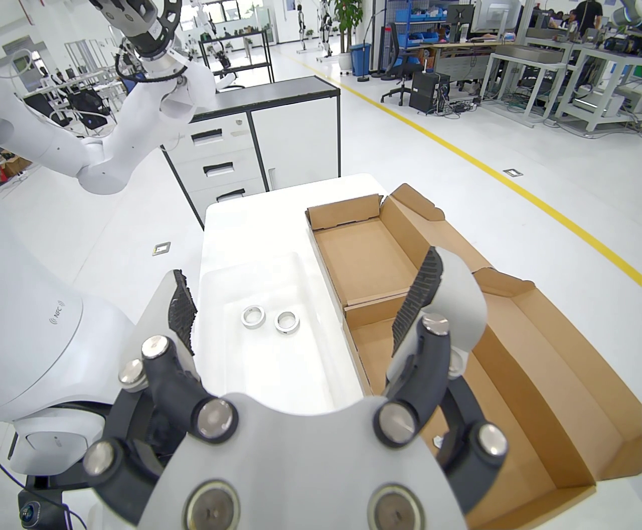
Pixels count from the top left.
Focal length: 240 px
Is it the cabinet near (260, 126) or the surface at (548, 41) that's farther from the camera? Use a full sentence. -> Checking the cabinet near (260, 126) against the surface at (548, 41), the farther from the camera turns out to be the surface at (548, 41).
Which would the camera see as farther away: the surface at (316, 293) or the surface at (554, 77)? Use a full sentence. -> Of the pair the surface at (316, 293) and the surface at (554, 77), the one farther out is the surface at (554, 77).
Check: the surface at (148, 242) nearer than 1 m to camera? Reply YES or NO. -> NO
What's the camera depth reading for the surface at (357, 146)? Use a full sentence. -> The distance between the lens and the surface at (357, 146) is 2.63 m.
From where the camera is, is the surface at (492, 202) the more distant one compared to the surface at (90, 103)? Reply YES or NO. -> NO
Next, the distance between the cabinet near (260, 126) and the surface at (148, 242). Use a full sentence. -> Measured point to point, the cabinet near (260, 126) and the surface at (148, 242) are 1.42 m apart.
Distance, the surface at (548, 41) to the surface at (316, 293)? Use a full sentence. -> distance from the surface at (548, 41) to the surface at (316, 293) is roughly 4.34 m
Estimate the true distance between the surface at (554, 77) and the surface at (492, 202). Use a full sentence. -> The distance separating the surface at (554, 77) and the surface at (492, 202) is roughly 2.64 m.
